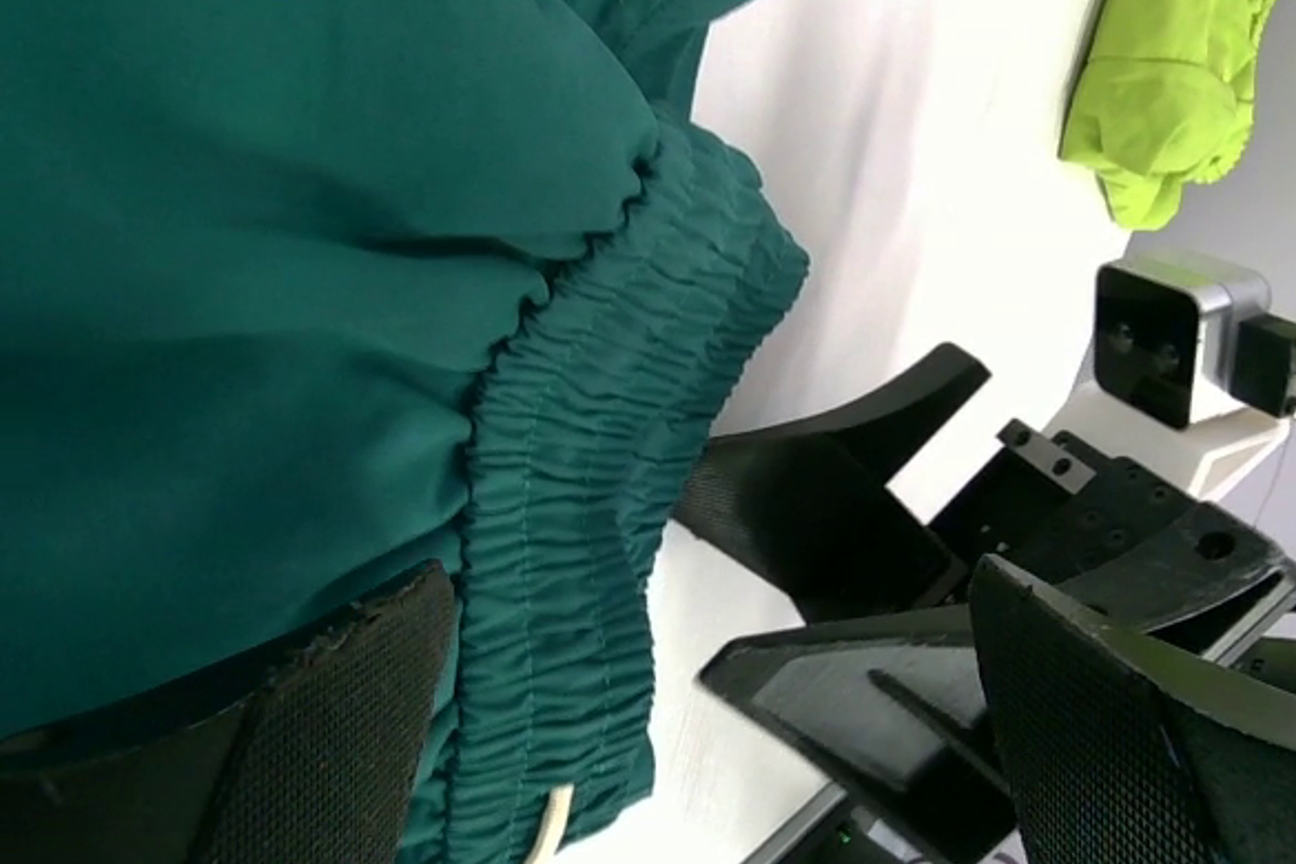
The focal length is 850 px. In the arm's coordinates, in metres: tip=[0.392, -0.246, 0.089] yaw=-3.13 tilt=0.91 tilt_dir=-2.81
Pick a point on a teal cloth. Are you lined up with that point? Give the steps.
Teal cloth: pixel (269, 264)
Where the gripper would land if it went straight down: (541, 484)
Offset right in the picture ≈ -0.039 m
Offset up in the picture ≈ 0.060 m
Picture right, in the arm's axes = (cos(yaw), sin(yaw)) = (cos(-3.13), sin(-3.13)) = (-1.000, -0.012)
Picture up, in the arm's axes = (-sin(yaw), cos(yaw)) = (0.012, -1.000)
Move = offset right × picture right + offset up × picture up = -0.039 × (-1.000, -0.012) + 0.060 × (0.012, -1.000) = (0.040, -0.060) m
Target = tip + move = (0.392, -0.246) + (0.040, -0.060) = (0.432, -0.306) m
Length of the move = √(0.040² + (-0.060)²) = 0.072 m
Lined up (within 0.02 m)? 0.072 ≥ 0.02, so no
